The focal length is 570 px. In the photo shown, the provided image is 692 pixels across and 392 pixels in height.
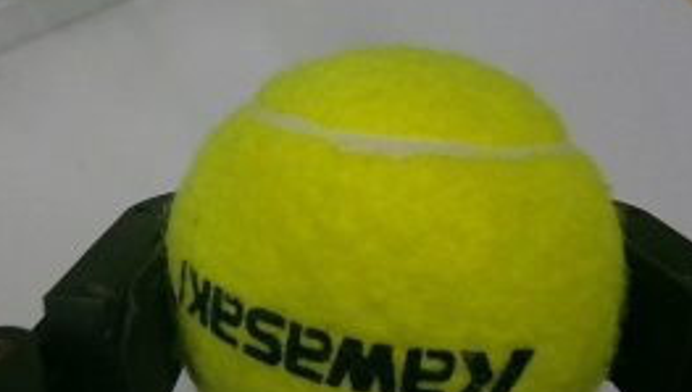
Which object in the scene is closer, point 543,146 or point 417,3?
point 543,146

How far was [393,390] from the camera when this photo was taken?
0.210 ft

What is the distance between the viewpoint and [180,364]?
8.6 centimetres

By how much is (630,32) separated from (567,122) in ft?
0.211

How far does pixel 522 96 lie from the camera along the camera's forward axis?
0.254 feet

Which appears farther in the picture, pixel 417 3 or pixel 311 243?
pixel 417 3

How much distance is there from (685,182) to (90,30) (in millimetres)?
285

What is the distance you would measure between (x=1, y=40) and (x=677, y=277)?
0.956 feet

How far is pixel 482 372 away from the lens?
0.064m

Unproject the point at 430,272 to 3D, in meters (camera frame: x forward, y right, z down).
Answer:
(0.062, 0.009, 0.008)

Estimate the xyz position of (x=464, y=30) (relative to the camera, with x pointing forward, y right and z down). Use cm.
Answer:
(28.2, 5.8, -8.1)

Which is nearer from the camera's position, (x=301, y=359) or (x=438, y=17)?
(x=301, y=359)

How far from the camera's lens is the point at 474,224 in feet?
0.210

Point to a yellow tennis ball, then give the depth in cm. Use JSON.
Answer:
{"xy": [395, 269], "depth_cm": 6.2}

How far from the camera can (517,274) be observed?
0.211 feet

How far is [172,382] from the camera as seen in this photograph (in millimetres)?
84

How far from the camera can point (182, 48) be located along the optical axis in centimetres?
26.9
